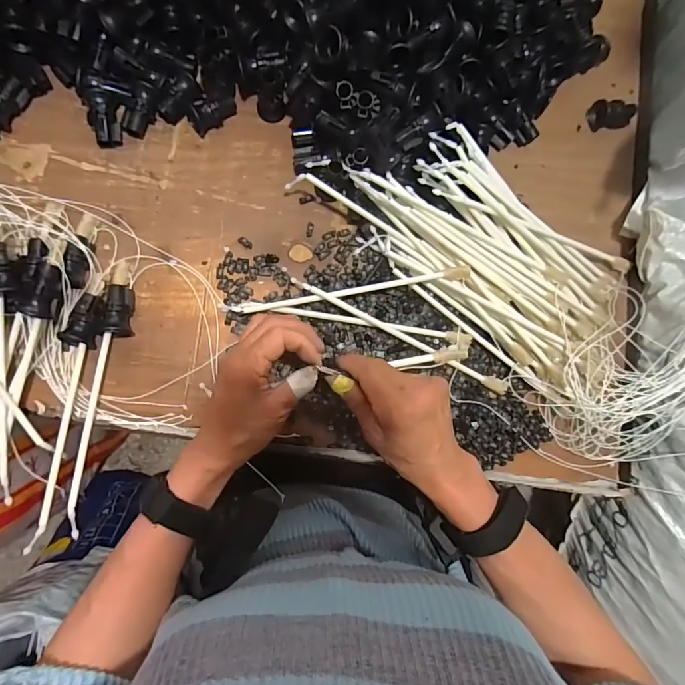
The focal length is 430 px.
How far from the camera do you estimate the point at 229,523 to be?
0.311 metres

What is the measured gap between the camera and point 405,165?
430 mm

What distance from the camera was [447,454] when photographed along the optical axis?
0.330 m

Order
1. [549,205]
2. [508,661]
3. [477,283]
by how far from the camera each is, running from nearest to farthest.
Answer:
1. [508,661]
2. [477,283]
3. [549,205]

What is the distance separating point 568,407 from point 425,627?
279 mm

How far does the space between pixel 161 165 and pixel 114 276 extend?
125 mm

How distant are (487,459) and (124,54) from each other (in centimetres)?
52.0

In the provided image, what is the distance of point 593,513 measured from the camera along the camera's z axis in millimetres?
533

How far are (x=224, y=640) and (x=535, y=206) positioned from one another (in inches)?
19.47

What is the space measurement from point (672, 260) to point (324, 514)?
1.400ft

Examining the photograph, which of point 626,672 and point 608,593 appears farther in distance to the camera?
point 608,593

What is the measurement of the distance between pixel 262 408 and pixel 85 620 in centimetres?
17.5

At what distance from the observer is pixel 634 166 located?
498mm

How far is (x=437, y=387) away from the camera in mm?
321

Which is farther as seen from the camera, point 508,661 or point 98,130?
point 98,130

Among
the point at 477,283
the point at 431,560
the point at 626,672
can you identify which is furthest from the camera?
the point at 477,283

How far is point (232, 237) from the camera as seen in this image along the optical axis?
437mm

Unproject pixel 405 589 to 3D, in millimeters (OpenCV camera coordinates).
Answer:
(37, 146, 254)

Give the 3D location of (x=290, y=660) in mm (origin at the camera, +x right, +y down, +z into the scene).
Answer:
(-25, 149, 203)

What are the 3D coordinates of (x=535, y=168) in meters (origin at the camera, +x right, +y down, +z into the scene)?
(0.222, -0.200, 0.496)

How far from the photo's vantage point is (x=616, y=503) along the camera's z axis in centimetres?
50.2

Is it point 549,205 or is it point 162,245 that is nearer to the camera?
point 162,245

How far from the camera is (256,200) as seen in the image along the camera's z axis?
0.446 m
